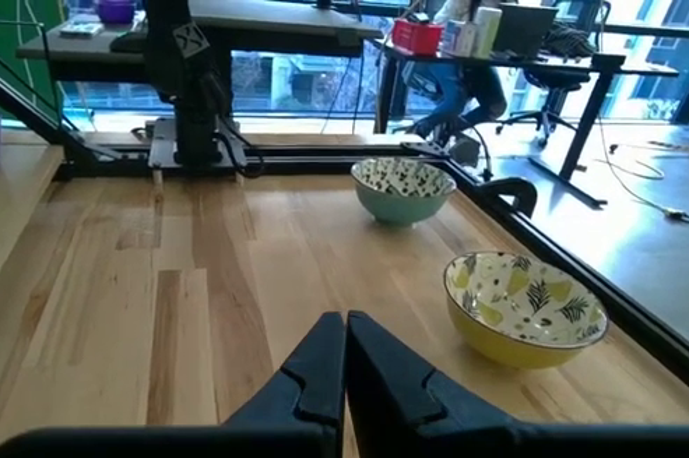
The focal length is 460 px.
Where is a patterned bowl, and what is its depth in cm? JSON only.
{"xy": [527, 314], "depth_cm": 39.0}
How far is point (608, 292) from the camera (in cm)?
42.5
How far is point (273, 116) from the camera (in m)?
3.402
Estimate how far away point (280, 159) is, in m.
0.645
